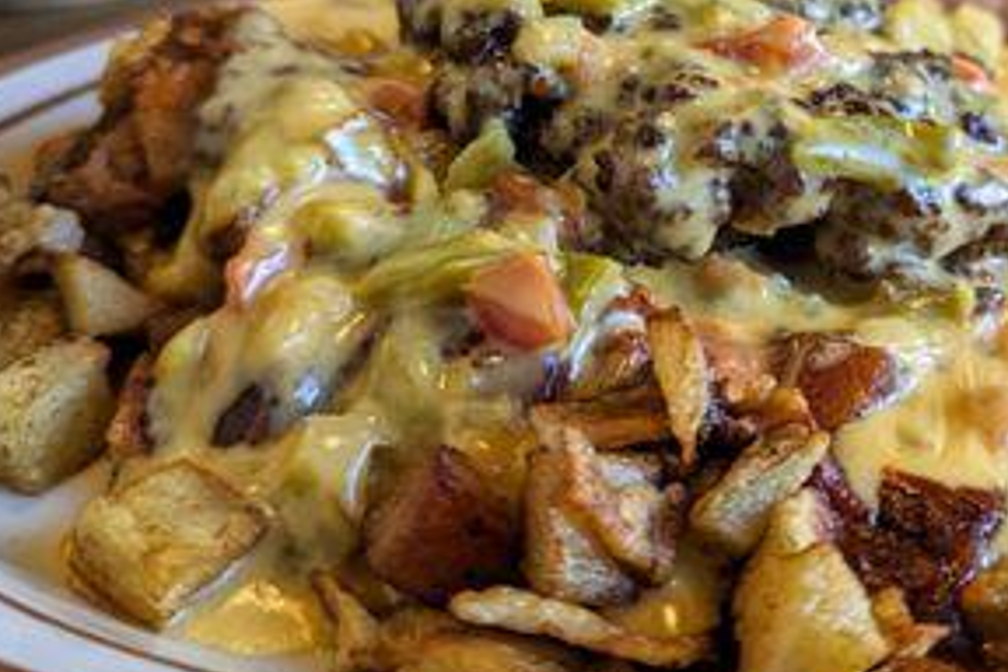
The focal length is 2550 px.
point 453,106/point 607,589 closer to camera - point 607,589
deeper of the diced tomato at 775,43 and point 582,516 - the diced tomato at 775,43
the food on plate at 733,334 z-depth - 38 cm
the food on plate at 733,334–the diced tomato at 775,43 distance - 5 cm
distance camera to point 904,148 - 39 cm
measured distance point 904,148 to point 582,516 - 8 cm
